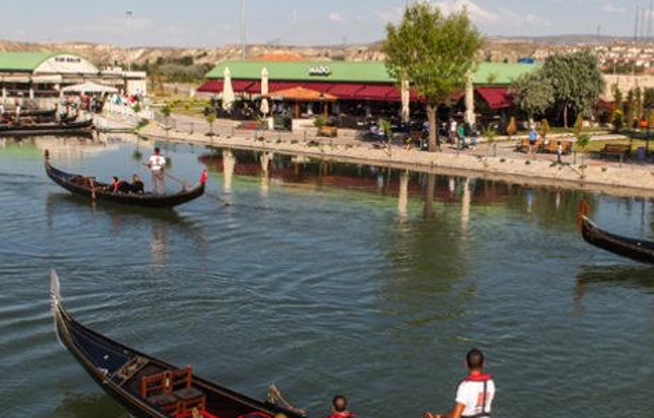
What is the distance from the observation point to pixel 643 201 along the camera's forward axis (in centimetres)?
3667

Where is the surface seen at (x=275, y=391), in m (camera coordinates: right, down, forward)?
(-0.79, 2.87, 13.07)

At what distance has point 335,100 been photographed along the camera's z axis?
68.9 m

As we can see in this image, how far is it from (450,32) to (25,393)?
38811mm

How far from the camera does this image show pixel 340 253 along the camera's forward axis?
26419mm

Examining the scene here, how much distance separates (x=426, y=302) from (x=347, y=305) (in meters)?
2.14

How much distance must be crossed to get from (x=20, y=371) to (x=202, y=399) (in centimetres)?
513

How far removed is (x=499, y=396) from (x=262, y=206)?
20972mm

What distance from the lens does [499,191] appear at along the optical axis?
39.8 meters

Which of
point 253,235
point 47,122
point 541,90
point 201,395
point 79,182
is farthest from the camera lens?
point 47,122

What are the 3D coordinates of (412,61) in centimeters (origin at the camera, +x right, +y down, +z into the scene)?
(531, -908, 5024)

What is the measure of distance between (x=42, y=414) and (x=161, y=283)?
27.0 ft

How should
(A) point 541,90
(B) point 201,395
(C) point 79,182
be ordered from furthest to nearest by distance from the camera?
(A) point 541,90 > (C) point 79,182 > (B) point 201,395

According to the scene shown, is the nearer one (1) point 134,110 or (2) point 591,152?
(2) point 591,152

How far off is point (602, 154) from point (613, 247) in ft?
79.6

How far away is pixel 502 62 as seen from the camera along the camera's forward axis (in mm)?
70502

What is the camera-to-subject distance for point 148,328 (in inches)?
761

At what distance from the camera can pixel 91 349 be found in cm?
1523

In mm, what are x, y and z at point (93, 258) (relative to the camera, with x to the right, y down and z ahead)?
(-7053, 1499, 25835)

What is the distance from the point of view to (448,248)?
1086 inches

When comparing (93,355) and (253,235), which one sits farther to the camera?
(253,235)

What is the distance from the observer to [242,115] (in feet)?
236

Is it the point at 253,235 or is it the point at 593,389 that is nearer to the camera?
the point at 593,389
